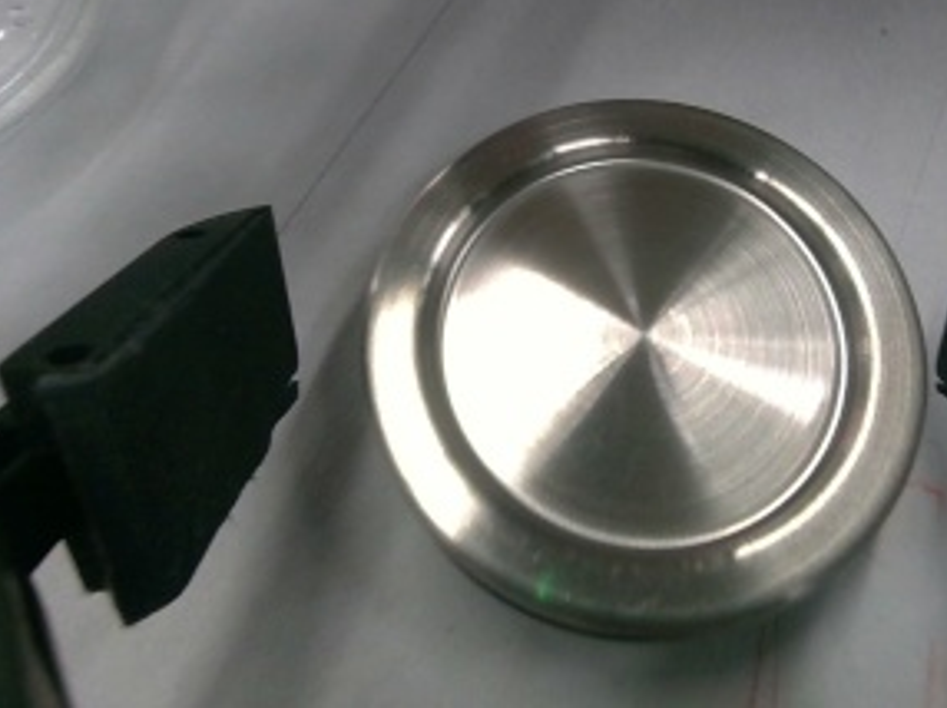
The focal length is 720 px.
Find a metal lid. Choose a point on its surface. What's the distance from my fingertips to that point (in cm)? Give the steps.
Where the fingertips would meet: pixel (605, 280), depth ≈ 10.8 cm
Metal lid: pixel (647, 349), depth ≈ 9.1 cm
Forward = object depth − fingertip depth = 9.1 − 10.8 = -1.7 cm
Right of the fingertips ≈ 0.5 cm
Down from the fingertips ≈ 0.9 cm
Total distance = √(forward² + right² + down²) = √((-1.7)² + 0.5² + 0.9²) = 2.0 cm
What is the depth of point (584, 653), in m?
0.093
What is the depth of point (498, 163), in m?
0.099
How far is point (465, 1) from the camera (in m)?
0.135
